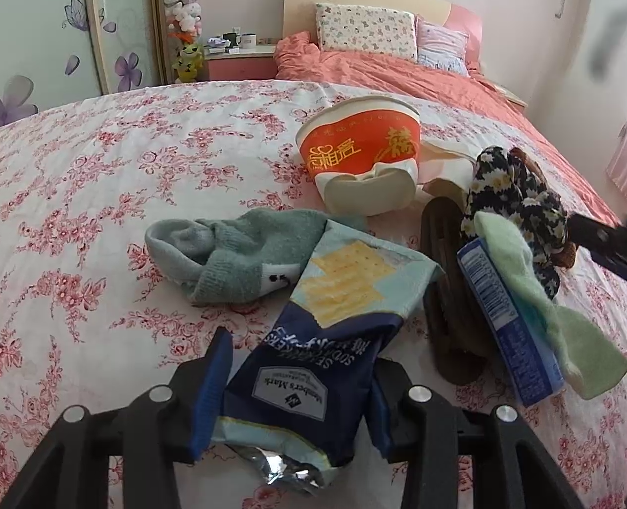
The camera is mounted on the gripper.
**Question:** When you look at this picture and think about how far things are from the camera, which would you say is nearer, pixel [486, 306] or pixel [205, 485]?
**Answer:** Pixel [205, 485] is nearer.

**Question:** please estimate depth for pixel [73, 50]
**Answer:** The depth is 76.1 cm.

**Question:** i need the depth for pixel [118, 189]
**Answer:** Roughly 18.4 cm.

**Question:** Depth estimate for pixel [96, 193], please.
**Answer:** It's 18.0 cm away.

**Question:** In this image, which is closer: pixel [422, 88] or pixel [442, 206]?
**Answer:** It's pixel [442, 206].

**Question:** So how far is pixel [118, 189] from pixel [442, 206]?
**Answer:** About 21.9 cm apart.

